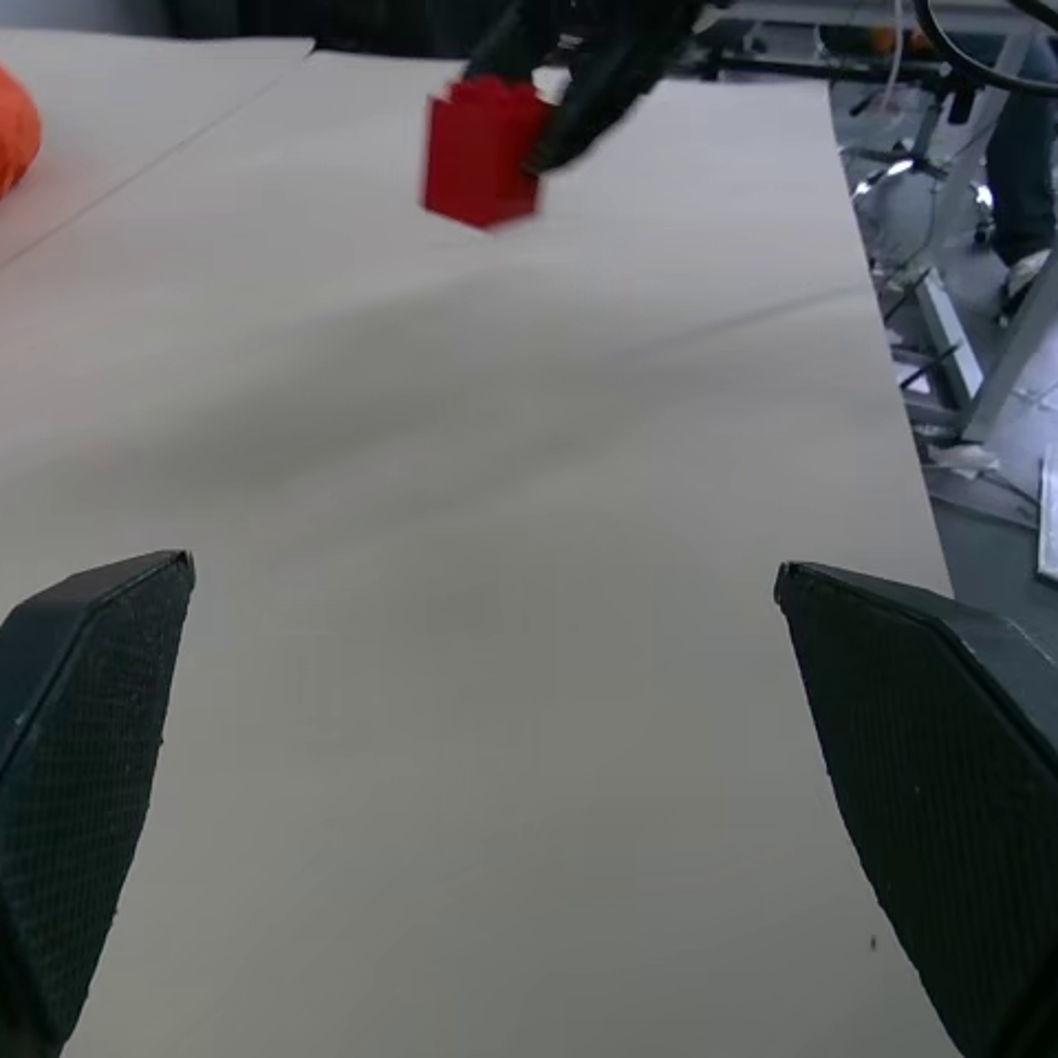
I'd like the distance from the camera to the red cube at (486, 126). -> 29.8 cm
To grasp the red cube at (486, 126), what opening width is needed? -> 3.6 cm
